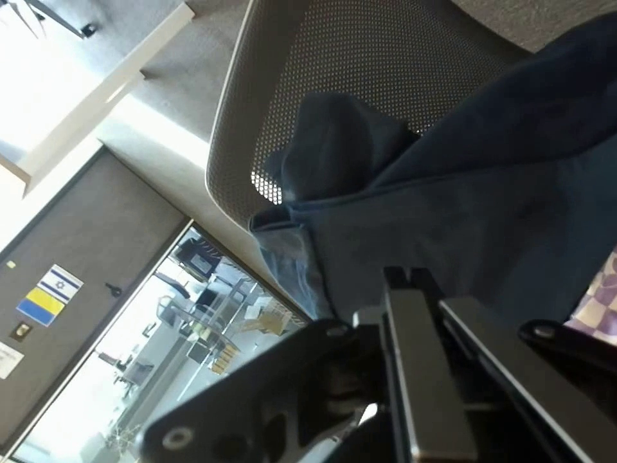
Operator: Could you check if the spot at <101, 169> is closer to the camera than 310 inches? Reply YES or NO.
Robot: YES.
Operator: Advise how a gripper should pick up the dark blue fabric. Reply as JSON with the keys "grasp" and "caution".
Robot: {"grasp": "pinch a raised fold or an edge of the fabric and lift slowly", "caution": "avoid snagging the cloth or catching the mesh chair beneath it"}
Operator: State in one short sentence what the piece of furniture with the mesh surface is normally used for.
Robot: It is normally used for sitting on.
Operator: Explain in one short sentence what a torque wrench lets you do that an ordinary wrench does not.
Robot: It lets you tighten a fastener to a specific, measured torque.
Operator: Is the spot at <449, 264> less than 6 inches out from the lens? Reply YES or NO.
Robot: NO.
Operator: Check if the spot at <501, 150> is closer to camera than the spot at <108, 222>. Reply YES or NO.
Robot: YES.
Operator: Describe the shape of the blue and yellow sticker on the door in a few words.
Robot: A flat rectangle.
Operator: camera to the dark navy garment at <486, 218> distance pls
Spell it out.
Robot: Ten inches.
